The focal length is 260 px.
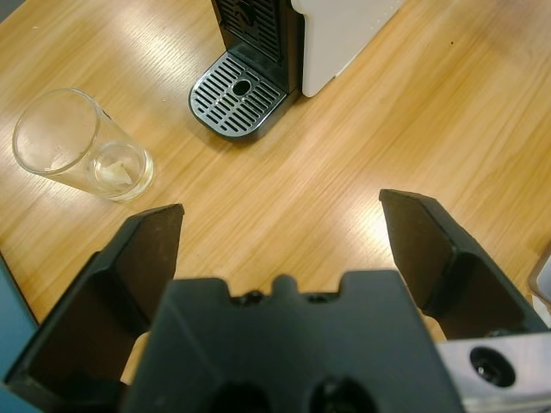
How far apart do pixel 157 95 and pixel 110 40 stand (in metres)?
0.11

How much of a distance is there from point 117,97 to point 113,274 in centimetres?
30.1

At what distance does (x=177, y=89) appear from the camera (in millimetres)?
287

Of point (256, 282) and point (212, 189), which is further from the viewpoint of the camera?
point (212, 189)

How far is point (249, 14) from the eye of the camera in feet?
0.64

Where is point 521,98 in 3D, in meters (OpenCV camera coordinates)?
(0.260, -0.135, 0.268)

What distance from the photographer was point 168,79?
0.29m

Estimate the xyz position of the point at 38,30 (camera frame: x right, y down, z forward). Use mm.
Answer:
(-317, -252, 315)

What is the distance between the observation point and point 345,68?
0.927 feet

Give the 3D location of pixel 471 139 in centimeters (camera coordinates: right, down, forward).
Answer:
(19.5, -8.5, 26.0)

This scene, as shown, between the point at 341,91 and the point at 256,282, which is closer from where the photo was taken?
the point at 256,282

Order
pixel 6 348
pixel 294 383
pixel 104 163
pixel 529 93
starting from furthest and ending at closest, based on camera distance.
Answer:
pixel 529 93 > pixel 6 348 > pixel 104 163 > pixel 294 383

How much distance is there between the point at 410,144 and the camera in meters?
0.26

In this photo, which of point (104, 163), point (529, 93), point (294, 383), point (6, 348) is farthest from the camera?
point (529, 93)

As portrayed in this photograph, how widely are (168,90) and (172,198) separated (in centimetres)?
12.7

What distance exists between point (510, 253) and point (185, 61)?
0.39 m

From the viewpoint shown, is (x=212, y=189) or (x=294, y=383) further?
(x=212, y=189)

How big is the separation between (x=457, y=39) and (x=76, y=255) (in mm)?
474

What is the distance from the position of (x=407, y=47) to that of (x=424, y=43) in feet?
0.07

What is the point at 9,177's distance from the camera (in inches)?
10.76

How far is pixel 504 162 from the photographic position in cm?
25.4

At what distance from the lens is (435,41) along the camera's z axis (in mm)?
286

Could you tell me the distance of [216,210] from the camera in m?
0.26
